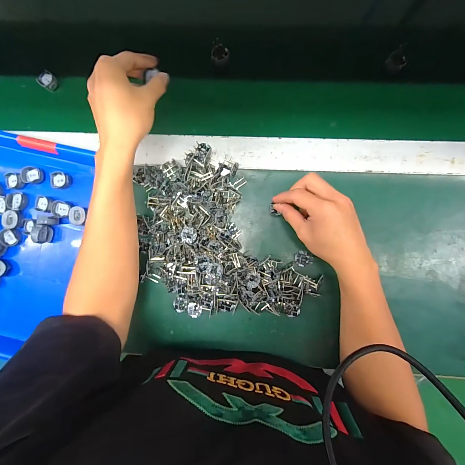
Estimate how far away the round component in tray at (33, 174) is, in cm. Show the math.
Edges: (20, 175), (43, 175)
Physical span ≈ 3.6 cm
Span in the image = 43 − 20 = 23 px
Focal length ≈ 250 px
Depth = focal length × physical span ÷ span in the image = 250 × 3.6 ÷ 23 = 39.1 cm
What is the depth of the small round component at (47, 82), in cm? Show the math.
Edges: (39, 74), (56, 89)
Physical span ≈ 3.7 cm
Span in the image = √((56 − 39)² + (89 − 74)²) = 23 px
Depth = focal length × physical span ÷ span in the image = 250 × 3.7 ÷ 23 = 40.2 cm
